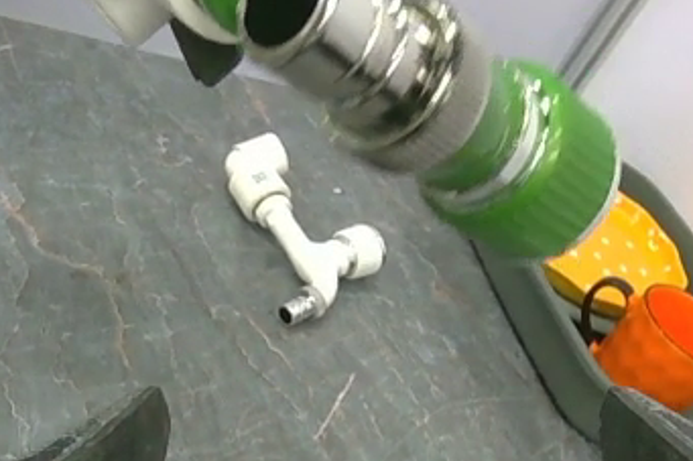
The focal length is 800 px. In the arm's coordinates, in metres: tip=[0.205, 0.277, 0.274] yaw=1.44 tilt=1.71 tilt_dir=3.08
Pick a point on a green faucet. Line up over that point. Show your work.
Green faucet: at (419, 72)
Spot straight below the gripper: below the image
Error right in the image ≈ -0.028 m
Error up in the image ≈ -0.005 m, after correcting for the viewing angle (in raw pixels, the point is above the landing spot)
Image right, in the arm's axes = (cos(yaw), sin(yaw)) = (cos(1.44), sin(1.44)) = (0.130, 0.991)
Image up, in the arm's axes = (-sin(yaw), cos(yaw)) = (-0.991, 0.130)
Move = error right × image right + error up × image up = -0.028 × (0.130, 0.991) + (-0.005) × (-0.991, 0.130) = (0.001, -0.028) m
Goal = tip + move = (0.205, 0.277) + (0.001, -0.028) = (0.206, 0.249) m
Distance to move = √(0.001² + (-0.028)²) = 0.028 m
Lined up before moving (within 0.02 m)? 0.028 ≥ 0.02, so no
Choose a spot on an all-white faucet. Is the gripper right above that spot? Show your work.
All-white faucet: at (297, 234)
Spot straight below the gripper: below the image
Error right in the image ≈ 0.044 m
Error up in the image ≈ 0.368 m
Image right, in the arm's axes = (cos(yaw), sin(yaw)) = (cos(1.44), sin(1.44)) = (0.130, 0.991)
Image up, in the arm's axes = (-sin(yaw), cos(yaw)) = (-0.991, 0.130)
Move = error right × image right + error up × image up = 0.044 × (0.130, 0.991) + 0.368 × (-0.991, 0.130) = (-0.359, 0.091) m
Goal = tip + move = (0.205, 0.277) + (-0.359, 0.091) = (-0.154, 0.368) m
Distance to move = √((-0.359)² + 0.091²) = 0.370 m
Lined up (within 0.02 m)? 0.370 ≥ 0.02, so no
